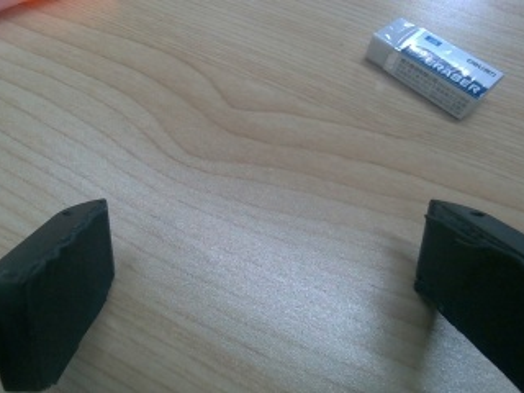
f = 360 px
the small eraser distance from lens ... 12 centimetres
physical length of the small eraser ... 4 centimetres
width (the small eraser) ... 2 centimetres
